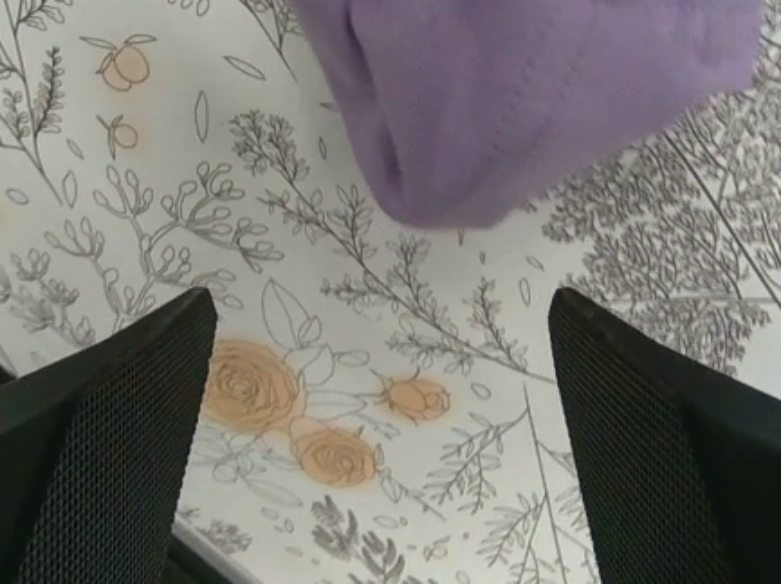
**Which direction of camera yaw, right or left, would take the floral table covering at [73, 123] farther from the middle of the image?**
right

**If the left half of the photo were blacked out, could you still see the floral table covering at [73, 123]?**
no

